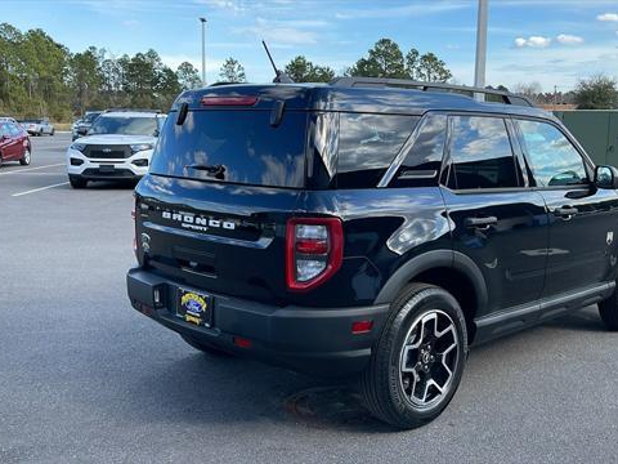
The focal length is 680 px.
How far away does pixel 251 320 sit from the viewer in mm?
3468

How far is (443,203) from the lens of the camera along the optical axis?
3839 millimetres

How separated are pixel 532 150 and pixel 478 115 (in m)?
0.62

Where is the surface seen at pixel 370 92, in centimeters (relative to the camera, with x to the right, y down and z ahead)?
(33, -76, 373)

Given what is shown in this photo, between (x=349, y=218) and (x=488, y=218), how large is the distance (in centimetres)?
113

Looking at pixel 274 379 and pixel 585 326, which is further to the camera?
pixel 585 326

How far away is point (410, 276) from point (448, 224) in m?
0.43

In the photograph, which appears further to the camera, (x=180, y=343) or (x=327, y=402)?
(x=180, y=343)

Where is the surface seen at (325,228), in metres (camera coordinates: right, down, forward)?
(0.08, -0.02, 3.33)

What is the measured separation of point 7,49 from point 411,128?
8459 centimetres

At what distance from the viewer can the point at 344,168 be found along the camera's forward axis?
3.51m

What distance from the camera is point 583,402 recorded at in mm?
4148

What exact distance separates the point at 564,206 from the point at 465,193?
1.08m

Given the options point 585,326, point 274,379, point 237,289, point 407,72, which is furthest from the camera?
point 407,72

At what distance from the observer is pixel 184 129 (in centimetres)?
423

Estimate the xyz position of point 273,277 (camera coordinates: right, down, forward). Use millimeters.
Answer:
(-176, 228, 3424)

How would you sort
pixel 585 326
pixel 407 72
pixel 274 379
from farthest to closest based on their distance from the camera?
pixel 407 72 > pixel 585 326 > pixel 274 379

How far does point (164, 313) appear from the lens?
4078 mm

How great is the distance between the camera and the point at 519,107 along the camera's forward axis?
464 cm

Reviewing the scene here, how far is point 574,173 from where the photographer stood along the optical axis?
4.96 metres

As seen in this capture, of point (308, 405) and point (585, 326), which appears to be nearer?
point (308, 405)

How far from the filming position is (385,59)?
6310 cm

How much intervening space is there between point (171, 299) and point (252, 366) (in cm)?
107
